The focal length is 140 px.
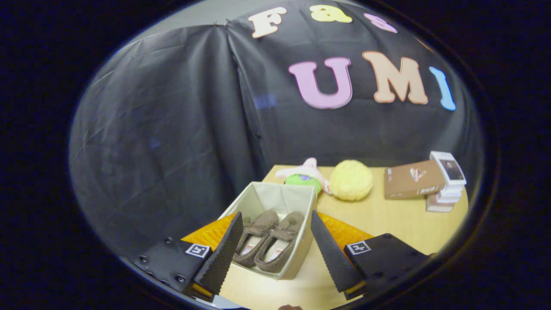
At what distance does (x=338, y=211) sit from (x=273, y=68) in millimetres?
856

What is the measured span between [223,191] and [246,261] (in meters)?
0.550

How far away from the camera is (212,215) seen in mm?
684

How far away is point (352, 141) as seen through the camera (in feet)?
2.218

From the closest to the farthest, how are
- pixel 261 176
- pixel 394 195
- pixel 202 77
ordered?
pixel 394 195
pixel 202 77
pixel 261 176

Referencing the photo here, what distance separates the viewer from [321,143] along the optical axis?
0.761 meters

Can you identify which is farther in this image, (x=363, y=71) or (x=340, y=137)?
(x=340, y=137)

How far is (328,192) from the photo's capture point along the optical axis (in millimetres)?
497

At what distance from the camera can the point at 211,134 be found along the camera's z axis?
67.3 cm

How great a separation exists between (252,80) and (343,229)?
0.882 meters

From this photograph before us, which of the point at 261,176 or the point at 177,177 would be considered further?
the point at 261,176

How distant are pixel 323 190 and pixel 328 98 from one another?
1.671 ft

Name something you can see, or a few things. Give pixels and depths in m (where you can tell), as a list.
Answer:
- plush toy (306, 175): 0.485 m
- storage box (301, 254): 0.243 m
- table (400, 224)

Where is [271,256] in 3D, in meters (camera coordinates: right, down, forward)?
(-0.019, 0.310, 0.309)

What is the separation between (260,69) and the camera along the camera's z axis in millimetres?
666

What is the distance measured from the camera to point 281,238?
1.093 feet

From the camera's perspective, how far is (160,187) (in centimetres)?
46.7

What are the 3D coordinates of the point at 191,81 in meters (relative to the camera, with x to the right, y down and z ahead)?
(-0.458, -0.474, 0.520)
